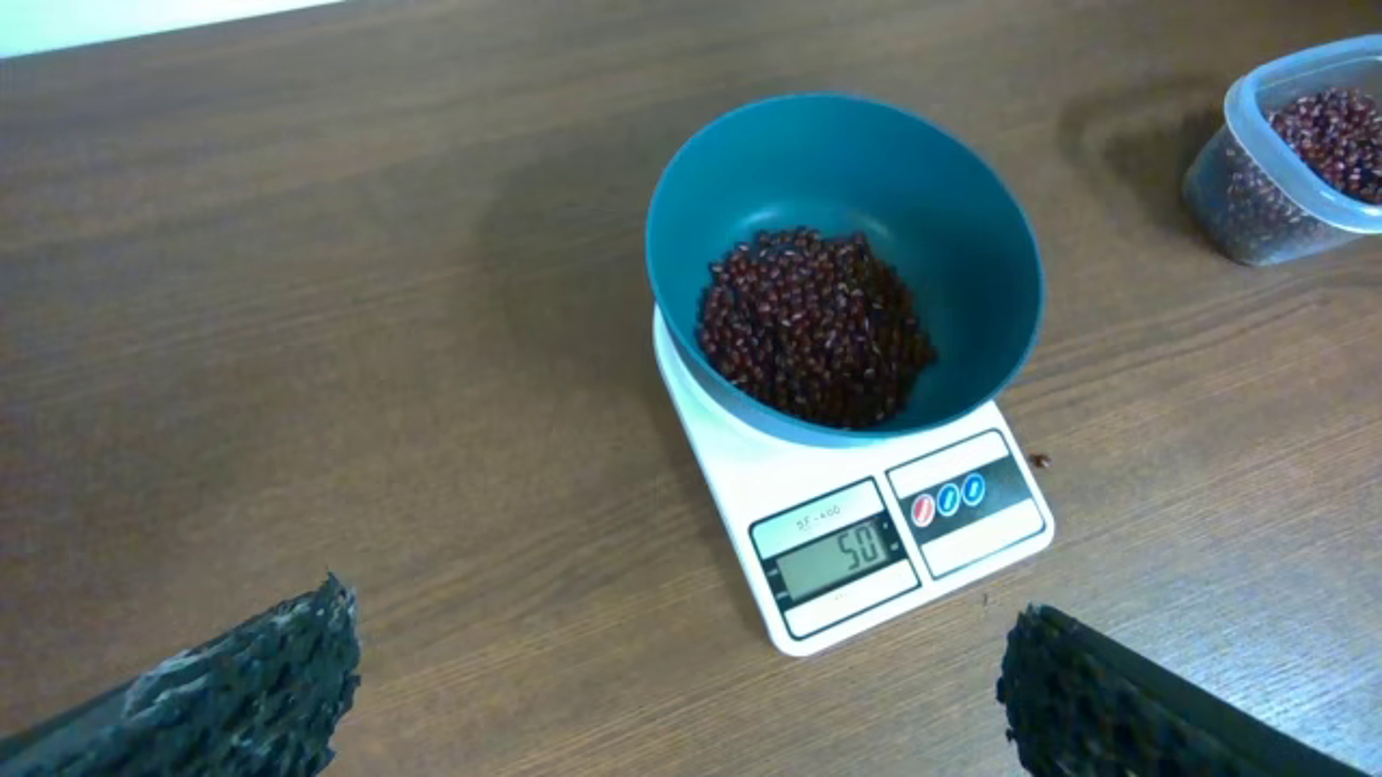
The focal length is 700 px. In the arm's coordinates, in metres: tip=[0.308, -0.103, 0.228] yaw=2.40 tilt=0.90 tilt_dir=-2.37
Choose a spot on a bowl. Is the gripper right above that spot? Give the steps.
Bowl: pixel (832, 162)
Spot straight below the gripper: (652, 696)
Error right in the picture ≈ 0.081 m
Error up in the picture ≈ 0.243 m
Picture right, in the arm's axes = (cos(yaw), sin(yaw)) = (cos(2.40), sin(2.40)) = (-0.737, 0.675)
Picture up, in the arm's axes = (-sin(yaw), cos(yaw)) = (-0.675, -0.737)
Move = error right × picture right + error up × picture up = 0.081 × (-0.737, 0.675) + 0.243 × (-0.675, -0.737) = (-0.224, -0.124) m
Target = tip + move = (0.308, -0.103) + (-0.224, -0.124) = (0.084, -0.227) m
Distance to move = √((-0.224)² + (-0.124)²) = 0.256 m
Lined up (within 0.02 m)? 0.256 ≥ 0.02, so no
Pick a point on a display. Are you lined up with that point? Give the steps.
Display: pixel (847, 551)
Spot straight below the gripper: (652, 696)
Error right in the picture ≈ 0.088 m
Error up in the picture ≈ 0.062 m
Picture right, in the arm's axes = (cos(yaw), sin(yaw)) = (cos(2.40), sin(2.40)) = (-0.737, 0.675)
Picture up, in the arm's axes = (-sin(yaw), cos(yaw)) = (-0.675, -0.737)
Move = error right × picture right + error up × picture up = 0.088 × (-0.737, 0.675) + 0.062 × (-0.675, -0.737) = (-0.107, 0.014) m
Target = tip + move = (0.308, -0.103) + (-0.107, 0.014) = (0.201, -0.089) m
Distance to move = √((-0.107)² + 0.014²) = 0.108 m
Lined up (within 0.02 m)? 0.108 ≥ 0.02, so no
